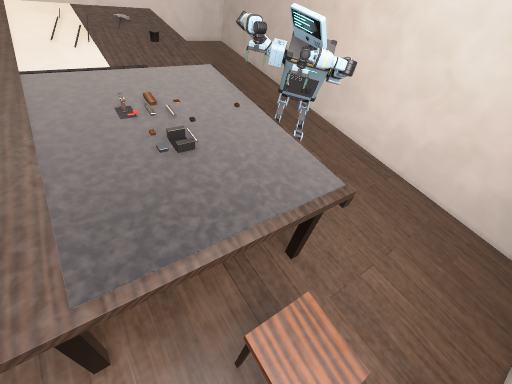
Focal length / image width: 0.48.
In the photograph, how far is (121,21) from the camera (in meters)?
2.650

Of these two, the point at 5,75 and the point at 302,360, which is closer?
the point at 302,360

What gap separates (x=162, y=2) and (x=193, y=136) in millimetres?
4211

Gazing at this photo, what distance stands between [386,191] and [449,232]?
693mm

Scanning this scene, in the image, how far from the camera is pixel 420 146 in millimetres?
2783

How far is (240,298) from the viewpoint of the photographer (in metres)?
1.712

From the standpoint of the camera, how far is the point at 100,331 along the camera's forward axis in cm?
144.0

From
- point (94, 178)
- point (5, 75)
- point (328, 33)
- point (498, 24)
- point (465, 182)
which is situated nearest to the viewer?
point (94, 178)

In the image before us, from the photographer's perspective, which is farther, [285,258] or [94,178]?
[285,258]

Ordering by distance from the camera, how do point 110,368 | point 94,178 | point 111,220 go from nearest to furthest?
point 111,220
point 94,178
point 110,368

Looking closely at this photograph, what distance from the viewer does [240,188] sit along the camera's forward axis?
1281 mm

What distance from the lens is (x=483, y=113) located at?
7.475ft

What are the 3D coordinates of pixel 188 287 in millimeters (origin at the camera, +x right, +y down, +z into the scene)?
(-449, 636, 1699)

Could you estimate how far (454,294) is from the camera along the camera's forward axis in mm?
2049

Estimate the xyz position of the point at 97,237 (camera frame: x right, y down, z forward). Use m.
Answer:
(-0.598, 0.172, 0.963)

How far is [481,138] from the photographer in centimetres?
234.2

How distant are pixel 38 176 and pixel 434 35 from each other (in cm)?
323.9

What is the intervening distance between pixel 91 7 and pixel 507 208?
465.3 cm

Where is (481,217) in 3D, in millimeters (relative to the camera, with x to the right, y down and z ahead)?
(2231, 252, 2525)

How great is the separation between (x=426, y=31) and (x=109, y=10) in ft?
10.834

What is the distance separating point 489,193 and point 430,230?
621 mm

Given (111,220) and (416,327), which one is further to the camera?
(416,327)

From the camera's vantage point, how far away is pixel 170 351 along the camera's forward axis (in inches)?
56.56
